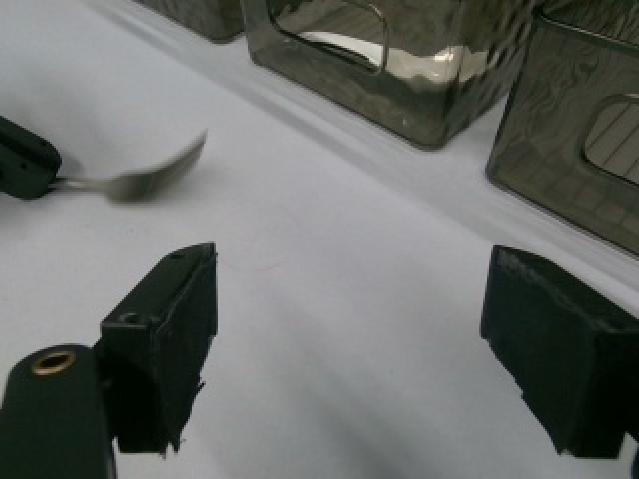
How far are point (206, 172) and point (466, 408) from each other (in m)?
0.16

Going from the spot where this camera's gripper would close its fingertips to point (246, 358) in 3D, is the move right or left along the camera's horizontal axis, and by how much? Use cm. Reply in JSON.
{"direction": "left", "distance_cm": 3.2}

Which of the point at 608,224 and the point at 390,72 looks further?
the point at 390,72

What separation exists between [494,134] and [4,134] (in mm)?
241

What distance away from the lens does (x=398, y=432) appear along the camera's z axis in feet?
0.46

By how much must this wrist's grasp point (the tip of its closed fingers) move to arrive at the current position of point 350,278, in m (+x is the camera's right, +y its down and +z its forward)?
(0.007, 0.007, 0.063)

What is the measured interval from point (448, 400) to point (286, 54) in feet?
0.67

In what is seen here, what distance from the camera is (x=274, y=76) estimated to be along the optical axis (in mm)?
271

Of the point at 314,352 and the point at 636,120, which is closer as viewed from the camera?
the point at 314,352

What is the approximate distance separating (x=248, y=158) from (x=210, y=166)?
20mm

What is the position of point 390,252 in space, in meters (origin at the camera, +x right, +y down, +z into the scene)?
(0.030, 0.005, 0.183)

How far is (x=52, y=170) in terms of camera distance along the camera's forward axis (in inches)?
8.24

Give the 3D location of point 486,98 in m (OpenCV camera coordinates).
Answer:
(0.087, -0.073, 0.228)

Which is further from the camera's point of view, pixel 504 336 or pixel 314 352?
pixel 314 352

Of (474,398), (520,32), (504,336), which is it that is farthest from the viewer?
(520,32)

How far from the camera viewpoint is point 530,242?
183 mm

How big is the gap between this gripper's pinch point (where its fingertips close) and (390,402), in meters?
0.06

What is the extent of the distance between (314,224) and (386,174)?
46mm

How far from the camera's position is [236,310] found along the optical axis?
16.9cm

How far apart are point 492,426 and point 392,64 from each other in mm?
156

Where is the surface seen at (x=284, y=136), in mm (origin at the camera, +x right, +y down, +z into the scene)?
(-19, -56, 234)

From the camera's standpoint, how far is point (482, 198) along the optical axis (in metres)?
0.20

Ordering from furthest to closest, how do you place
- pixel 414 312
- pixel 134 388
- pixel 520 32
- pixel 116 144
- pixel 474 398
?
pixel 116 144, pixel 520 32, pixel 414 312, pixel 474 398, pixel 134 388

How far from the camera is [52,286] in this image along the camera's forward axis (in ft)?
0.59

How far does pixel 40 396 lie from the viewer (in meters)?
0.06

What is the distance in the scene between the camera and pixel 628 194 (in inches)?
6.37

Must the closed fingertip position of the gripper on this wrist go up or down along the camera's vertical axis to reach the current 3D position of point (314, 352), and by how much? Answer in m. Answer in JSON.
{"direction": "down", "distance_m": 0.032}
